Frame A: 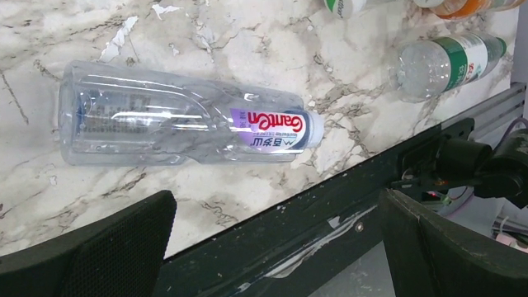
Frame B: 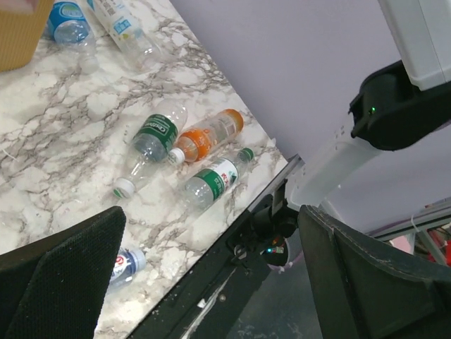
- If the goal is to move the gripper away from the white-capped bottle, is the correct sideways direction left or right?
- Right.
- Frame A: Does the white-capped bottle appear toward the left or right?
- Left.
